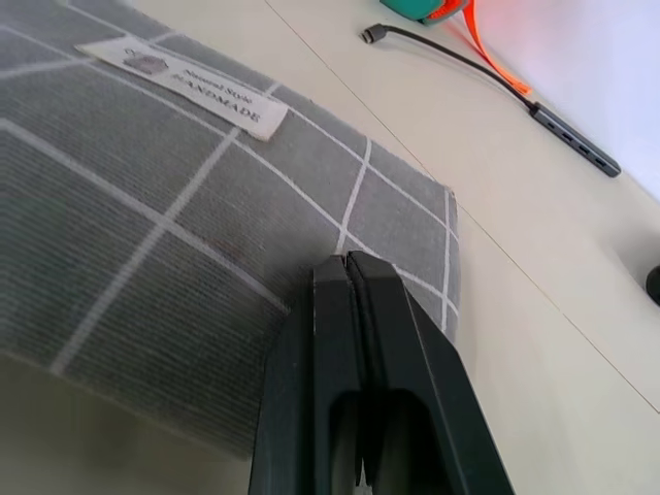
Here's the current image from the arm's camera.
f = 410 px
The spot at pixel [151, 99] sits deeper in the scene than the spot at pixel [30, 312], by 3.7 cm.
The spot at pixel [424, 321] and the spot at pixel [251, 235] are 4.6 cm apart.
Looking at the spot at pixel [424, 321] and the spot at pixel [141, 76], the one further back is the spot at pixel [141, 76].
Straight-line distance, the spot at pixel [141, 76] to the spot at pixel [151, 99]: 1.2 cm.
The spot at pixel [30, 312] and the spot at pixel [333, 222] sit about 7.4 cm from each other.
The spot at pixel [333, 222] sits 11.7 cm from the camera.
